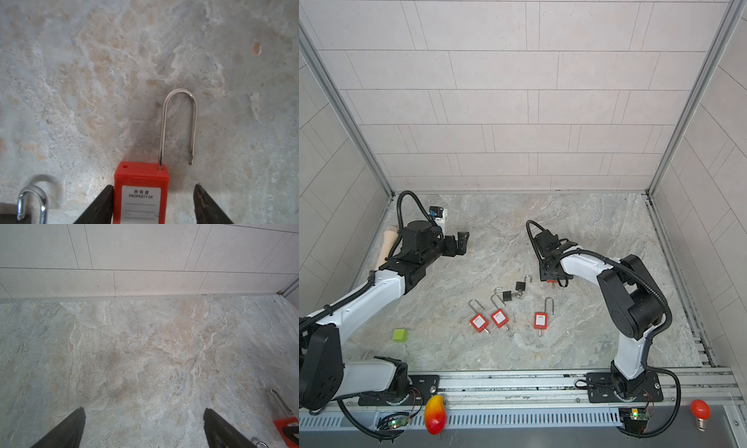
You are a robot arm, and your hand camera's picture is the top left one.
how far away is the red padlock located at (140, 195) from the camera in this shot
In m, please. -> 0.085 meters
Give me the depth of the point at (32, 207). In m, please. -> 0.106 meters
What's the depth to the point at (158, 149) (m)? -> 0.105 meters
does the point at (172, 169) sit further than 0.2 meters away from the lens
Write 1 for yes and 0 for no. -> 0
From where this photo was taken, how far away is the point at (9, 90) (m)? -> 0.100 meters
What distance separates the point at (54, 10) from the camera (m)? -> 0.098 meters
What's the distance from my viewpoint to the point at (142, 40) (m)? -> 0.100 meters
